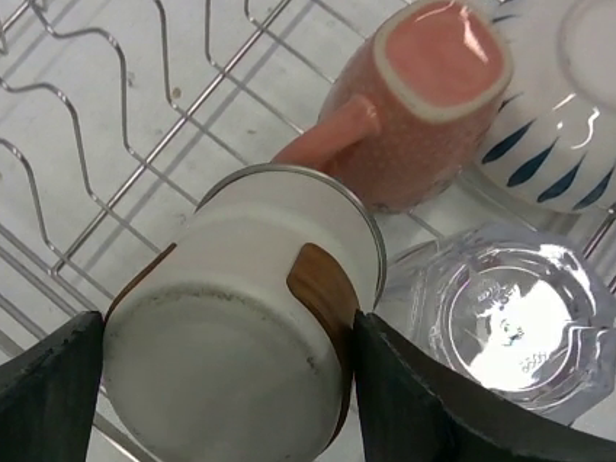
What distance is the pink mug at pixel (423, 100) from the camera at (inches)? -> 7.5 inches
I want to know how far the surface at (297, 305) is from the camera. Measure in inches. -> 5.3 inches
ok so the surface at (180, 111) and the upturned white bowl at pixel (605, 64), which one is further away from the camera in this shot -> the surface at (180, 111)
